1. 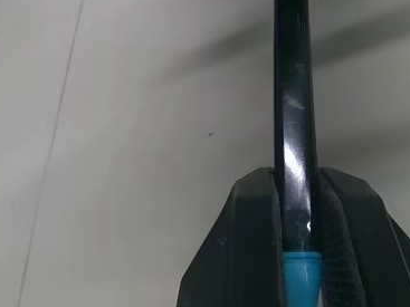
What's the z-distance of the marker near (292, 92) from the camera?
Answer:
0.102 meters
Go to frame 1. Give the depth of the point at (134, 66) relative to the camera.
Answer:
0.246 meters
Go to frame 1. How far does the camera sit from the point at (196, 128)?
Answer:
0.198 meters
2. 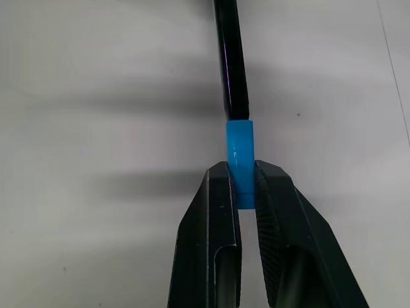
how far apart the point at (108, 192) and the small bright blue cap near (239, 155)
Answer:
0.076 meters
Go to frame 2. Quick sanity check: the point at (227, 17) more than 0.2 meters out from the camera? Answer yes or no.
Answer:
no
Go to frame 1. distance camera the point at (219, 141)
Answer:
0.186 meters
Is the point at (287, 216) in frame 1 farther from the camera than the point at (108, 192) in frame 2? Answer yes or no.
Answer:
no
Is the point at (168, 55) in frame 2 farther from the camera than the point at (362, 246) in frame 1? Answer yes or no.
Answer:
yes
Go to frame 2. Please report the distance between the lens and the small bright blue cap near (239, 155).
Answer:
0.093 meters
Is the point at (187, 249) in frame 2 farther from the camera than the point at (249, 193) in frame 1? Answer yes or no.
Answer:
no
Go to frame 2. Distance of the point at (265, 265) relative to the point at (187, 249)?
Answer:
0.027 meters
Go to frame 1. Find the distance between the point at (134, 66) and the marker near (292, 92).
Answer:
0.159 meters
